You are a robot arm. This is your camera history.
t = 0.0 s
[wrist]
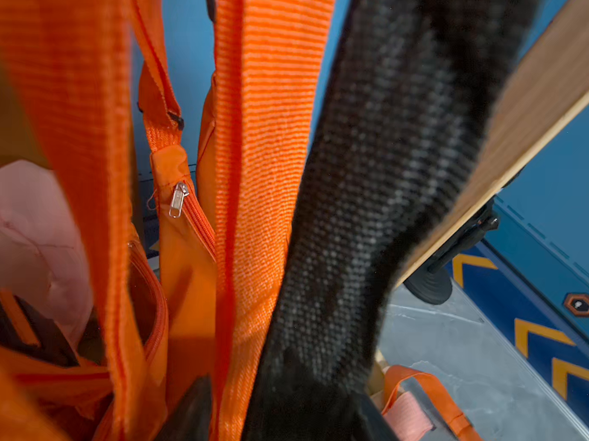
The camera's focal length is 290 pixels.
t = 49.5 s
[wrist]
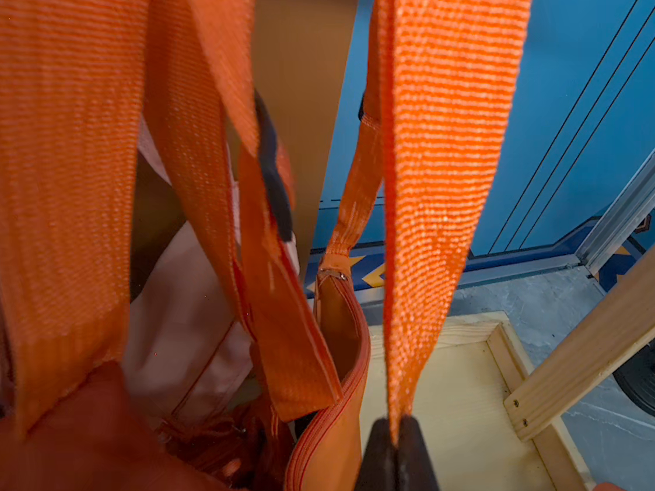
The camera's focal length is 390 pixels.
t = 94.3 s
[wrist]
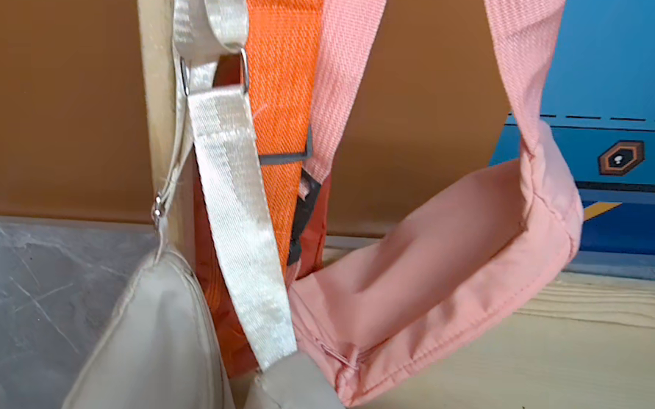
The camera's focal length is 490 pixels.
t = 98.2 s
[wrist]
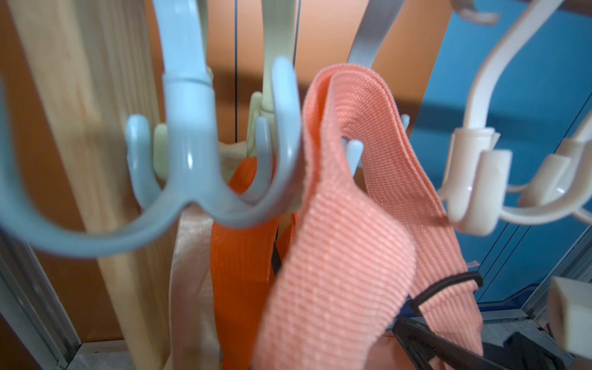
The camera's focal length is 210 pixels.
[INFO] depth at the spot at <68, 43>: 61 millimeters
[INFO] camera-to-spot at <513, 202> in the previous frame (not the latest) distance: 370 millimeters
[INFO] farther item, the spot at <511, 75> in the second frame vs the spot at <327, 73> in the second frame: the spot at <327, 73> in the second frame
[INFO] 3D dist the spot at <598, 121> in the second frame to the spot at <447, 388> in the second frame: 397 millimeters
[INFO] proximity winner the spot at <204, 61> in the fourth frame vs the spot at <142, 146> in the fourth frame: the spot at <204, 61> in the fourth frame
